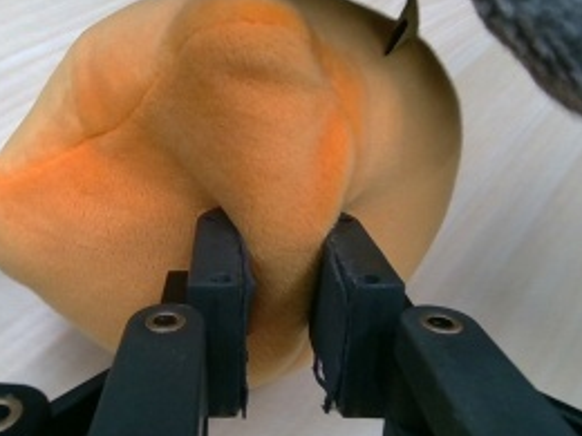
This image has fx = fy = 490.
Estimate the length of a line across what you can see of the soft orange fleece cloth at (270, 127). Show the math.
Real size ≈ 10.4 cm
Endpoints: (85, 332), (374, 14)
Apparent size = √((374 - 85)² + (332 - 14)²) = 430 px
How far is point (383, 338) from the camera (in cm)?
7.9
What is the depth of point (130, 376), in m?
0.061
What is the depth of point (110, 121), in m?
0.110
